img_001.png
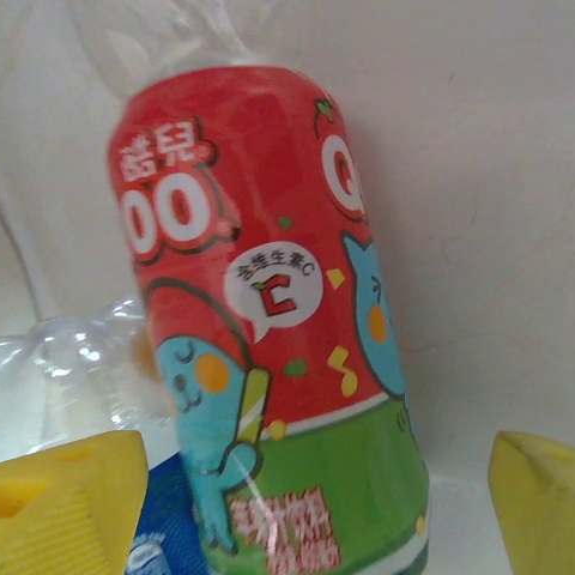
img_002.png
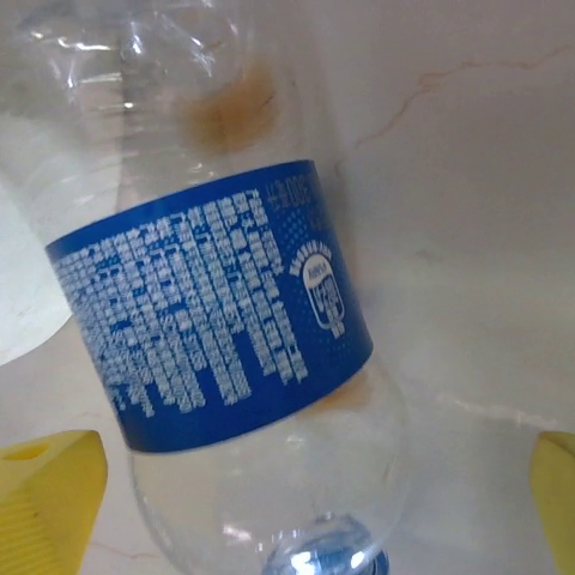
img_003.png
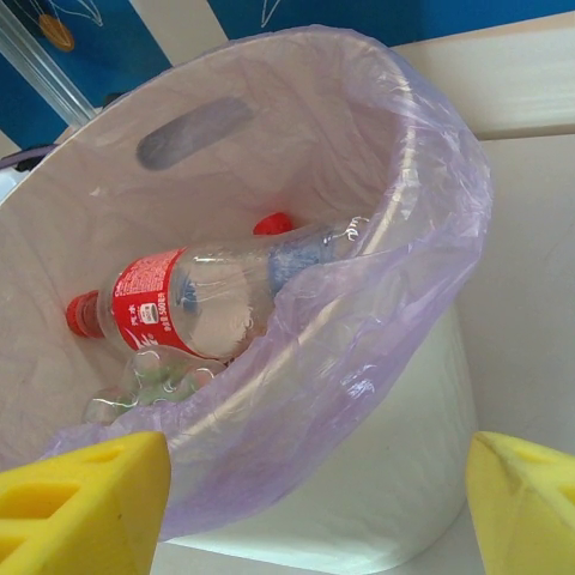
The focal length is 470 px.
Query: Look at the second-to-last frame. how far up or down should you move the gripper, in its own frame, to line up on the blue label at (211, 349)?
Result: Looks like 2.8 cm up.
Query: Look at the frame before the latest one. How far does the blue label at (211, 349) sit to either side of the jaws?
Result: Roughly 1.8 cm left for the blue label at (211, 349).
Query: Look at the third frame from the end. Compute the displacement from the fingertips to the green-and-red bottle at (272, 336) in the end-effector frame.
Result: 0.9 cm left, 2.0 cm up and 1.3 cm forward in the gripper frame.
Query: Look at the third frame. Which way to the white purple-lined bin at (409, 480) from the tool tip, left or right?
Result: Right!
